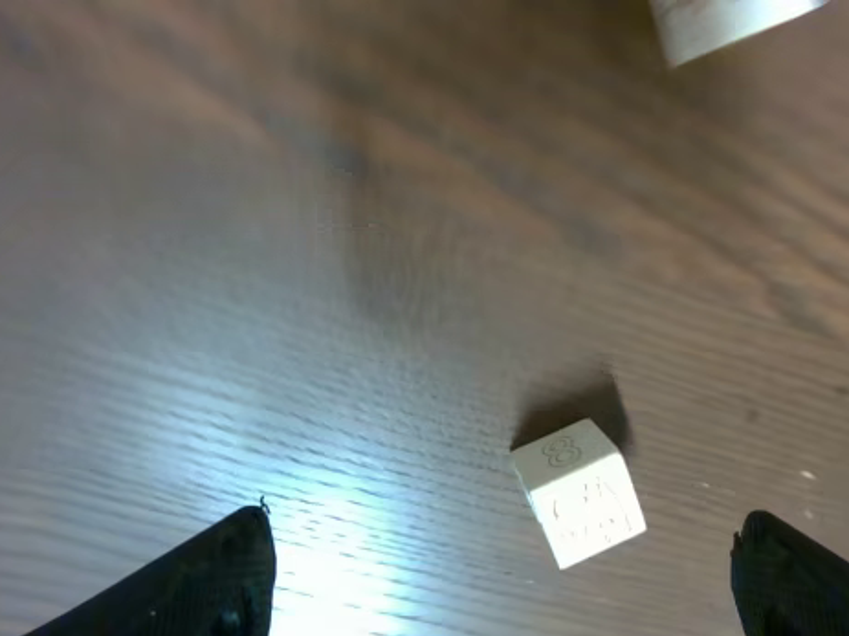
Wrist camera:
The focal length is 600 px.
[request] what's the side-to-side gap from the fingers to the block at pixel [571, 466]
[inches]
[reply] Maybe 0.8 in right.
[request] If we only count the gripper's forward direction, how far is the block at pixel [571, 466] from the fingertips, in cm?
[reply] The block at pixel [571, 466]: 7.4 cm.
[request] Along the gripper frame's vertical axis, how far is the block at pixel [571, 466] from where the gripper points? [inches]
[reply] Go 1.8 in down.
